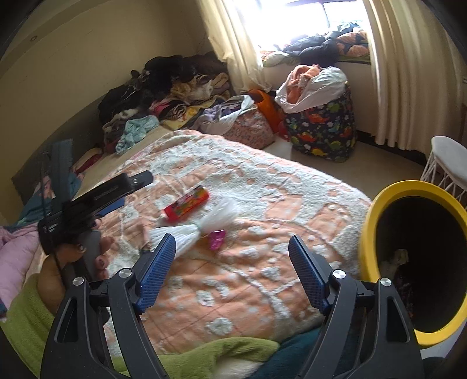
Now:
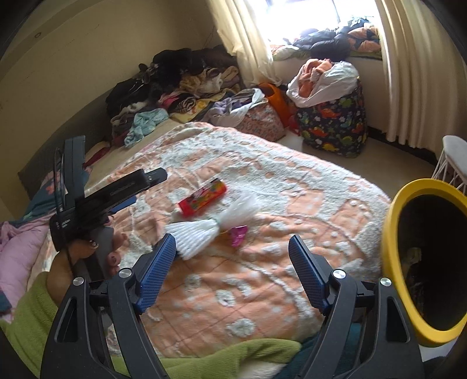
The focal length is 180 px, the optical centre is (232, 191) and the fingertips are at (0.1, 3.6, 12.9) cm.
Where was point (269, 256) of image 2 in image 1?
[246, 258]
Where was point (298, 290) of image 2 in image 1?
[274, 291]
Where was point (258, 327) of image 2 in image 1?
[235, 326]
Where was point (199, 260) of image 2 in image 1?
[182, 262]
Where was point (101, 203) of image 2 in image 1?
[87, 207]
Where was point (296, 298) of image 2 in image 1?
[272, 299]
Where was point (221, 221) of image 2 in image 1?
[202, 226]
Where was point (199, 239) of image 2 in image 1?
[180, 242]
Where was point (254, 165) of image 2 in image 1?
[237, 172]
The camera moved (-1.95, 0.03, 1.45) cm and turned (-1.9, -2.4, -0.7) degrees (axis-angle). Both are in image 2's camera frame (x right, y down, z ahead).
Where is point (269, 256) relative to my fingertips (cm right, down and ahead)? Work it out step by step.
Match in image 1: (246, 258)
Lens distortion: too large to triangulate
Depth by eye ≈ 21.6 cm
Right of the camera ≈ 4.8 cm
Down from the camera ≈ 8.3 cm
Offset = (right, down, depth) − fingertips = (4.8, 8.3, 21.6) − (0.1, 3.6, 12.9) = (4.7, 4.7, 8.7) cm
Between the fingers? no
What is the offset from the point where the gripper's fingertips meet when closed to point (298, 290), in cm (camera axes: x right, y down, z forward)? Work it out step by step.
Match in image 1: (274, 291)
Lens distortion: too large to triangulate
Depth by eye ≈ 17.4 cm
Right of the camera ≈ 7.6 cm
Down from the camera ≈ 11.5 cm
Offset = (right, down, depth) − fingertips = (7.6, 11.5, 17.4) − (0.1, 3.6, 12.9) = (7.5, 7.9, 4.5) cm
Between the fingers? no
